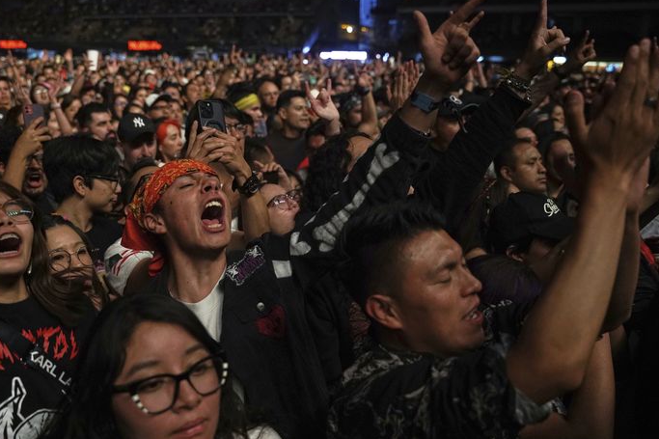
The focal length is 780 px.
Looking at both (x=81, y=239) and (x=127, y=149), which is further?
(x=127, y=149)

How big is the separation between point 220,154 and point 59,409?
133cm

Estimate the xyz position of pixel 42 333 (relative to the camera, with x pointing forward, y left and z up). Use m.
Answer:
(2.42, 0.89, -0.35)

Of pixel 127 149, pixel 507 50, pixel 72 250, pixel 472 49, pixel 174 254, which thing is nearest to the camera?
pixel 472 49

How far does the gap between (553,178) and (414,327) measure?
3.86 metres

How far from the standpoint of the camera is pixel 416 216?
1.91 meters

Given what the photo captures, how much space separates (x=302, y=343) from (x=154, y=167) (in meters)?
2.28

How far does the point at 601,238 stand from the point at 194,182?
1614 millimetres

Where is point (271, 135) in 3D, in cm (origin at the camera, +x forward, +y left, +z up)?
(736, 55, 80)

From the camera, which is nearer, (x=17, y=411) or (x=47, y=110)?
(x=17, y=411)

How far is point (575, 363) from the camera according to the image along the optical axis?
1417 mm

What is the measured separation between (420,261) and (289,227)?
71.0 inches

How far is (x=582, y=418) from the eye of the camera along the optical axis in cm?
211

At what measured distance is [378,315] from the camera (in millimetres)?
1844

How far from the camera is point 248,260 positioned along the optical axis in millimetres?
2505

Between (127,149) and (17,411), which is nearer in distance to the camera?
(17,411)

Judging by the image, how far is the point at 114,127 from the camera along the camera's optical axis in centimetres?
775

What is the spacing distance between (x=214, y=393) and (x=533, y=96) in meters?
1.49

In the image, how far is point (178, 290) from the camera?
2570mm

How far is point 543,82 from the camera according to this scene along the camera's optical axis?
3.13 m

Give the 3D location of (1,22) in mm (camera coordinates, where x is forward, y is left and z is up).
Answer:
(46432, 19713, 11828)

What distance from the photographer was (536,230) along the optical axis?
3.35 meters

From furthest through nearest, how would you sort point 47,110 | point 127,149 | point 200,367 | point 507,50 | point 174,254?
point 507,50
point 47,110
point 127,149
point 174,254
point 200,367
